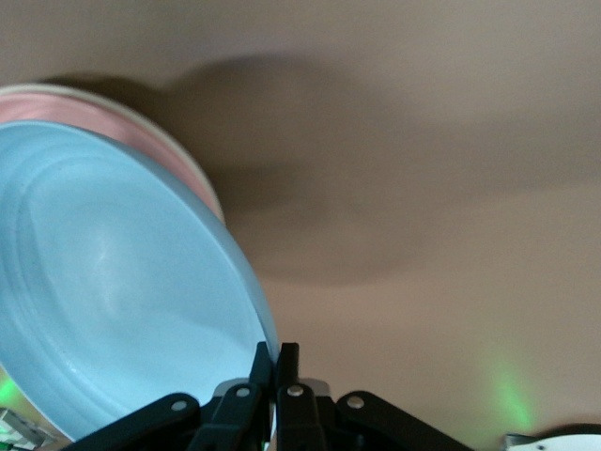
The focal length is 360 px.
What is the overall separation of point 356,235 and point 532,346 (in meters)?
0.221

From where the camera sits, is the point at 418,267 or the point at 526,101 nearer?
the point at 526,101

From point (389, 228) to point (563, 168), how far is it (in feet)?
0.388

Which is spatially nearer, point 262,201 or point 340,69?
point 340,69

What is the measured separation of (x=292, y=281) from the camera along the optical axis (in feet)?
1.069

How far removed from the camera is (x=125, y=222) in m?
0.178

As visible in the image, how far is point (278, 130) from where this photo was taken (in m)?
0.237

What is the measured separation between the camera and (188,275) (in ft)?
0.591

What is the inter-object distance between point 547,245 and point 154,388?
11.42 inches

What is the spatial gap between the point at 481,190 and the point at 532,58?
8.6 cm

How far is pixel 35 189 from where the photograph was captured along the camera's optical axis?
0.584 ft

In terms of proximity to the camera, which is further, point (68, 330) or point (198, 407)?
point (68, 330)

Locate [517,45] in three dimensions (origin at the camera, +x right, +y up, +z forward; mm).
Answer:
(113, 95, 189)

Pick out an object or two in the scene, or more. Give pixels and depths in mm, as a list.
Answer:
- pink plate (94, 111): 226 mm
- blue plate (114, 283): 198 mm

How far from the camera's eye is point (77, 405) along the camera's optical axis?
8.84 inches

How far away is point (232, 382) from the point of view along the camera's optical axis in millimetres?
129

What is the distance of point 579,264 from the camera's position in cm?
28.0

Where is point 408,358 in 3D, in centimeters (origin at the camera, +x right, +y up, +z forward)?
(11.3, -14.0, 38.4)
